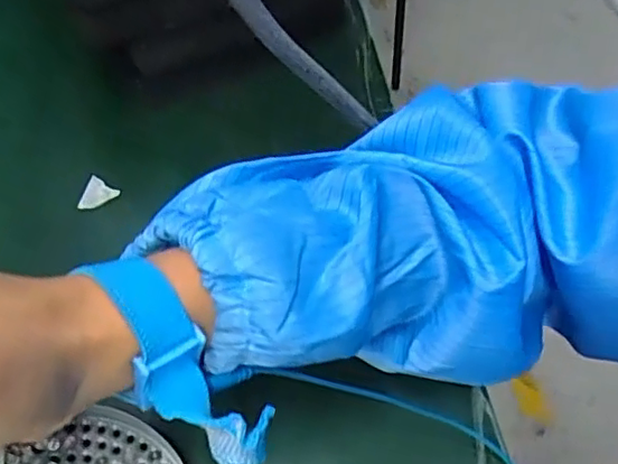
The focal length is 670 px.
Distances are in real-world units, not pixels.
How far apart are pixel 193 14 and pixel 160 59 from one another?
1.32 inches

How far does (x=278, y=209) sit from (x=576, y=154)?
0.14 metres

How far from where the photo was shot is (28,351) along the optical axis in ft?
0.53

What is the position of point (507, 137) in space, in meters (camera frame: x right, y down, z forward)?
(0.082, -0.039, 0.276)

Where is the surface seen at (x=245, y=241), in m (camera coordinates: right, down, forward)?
(-0.021, 0.003, 0.222)

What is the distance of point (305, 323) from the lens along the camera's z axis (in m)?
0.22

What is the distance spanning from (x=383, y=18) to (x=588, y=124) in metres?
1.40

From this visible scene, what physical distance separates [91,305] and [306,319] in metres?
0.07

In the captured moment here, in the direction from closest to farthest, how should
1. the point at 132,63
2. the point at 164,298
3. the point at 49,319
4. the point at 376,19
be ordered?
the point at 49,319
the point at 164,298
the point at 132,63
the point at 376,19

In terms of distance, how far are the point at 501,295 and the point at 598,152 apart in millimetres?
82

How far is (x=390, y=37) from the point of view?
59.89 inches

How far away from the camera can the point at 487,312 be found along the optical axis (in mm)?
247

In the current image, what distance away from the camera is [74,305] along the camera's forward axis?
0.628ft

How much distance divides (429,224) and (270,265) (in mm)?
75

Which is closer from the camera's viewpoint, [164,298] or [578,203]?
[164,298]

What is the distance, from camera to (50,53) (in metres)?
0.40

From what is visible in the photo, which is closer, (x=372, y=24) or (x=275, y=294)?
(x=275, y=294)

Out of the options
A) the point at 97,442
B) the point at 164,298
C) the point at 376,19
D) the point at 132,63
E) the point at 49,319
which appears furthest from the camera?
the point at 376,19

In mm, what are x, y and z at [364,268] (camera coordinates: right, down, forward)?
(20, 13, 238)

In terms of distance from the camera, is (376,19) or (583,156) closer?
(583,156)

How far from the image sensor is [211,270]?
0.22 metres

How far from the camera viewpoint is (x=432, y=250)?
270 mm

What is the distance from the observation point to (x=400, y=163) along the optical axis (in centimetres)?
25.5
